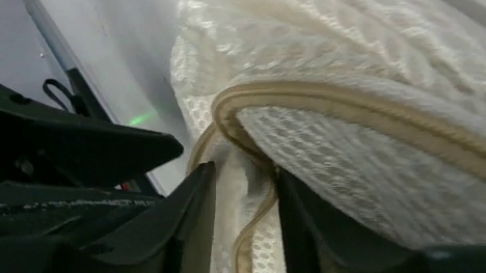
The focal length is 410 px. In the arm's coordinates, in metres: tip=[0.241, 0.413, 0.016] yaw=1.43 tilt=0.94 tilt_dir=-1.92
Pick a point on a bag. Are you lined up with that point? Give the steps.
Bag: pixel (376, 80)
Where the gripper would land, going straight down: (266, 144)
Error right in the image ~ 0.046 m
Error up in the image ~ 0.062 m
Image right, in the arm's axes = (cos(yaw), sin(yaw)) = (cos(1.43), sin(1.43)) = (0.140, 0.990)
Image up, in the arm's axes = (-sin(yaw), cos(yaw)) = (-0.990, 0.140)
Move = error right * image right + error up * image up = 0.046 * (0.140, 0.990) + 0.062 * (-0.990, 0.140) = (-0.055, 0.054) m
New position = tip + move = (0.241, 0.413) + (-0.055, 0.054) = (0.186, 0.467) m
Length of the move = sqrt((-0.055)**2 + 0.054**2) = 0.077 m
Lined up (within 0.02 m)? 0.077 >= 0.02, so no
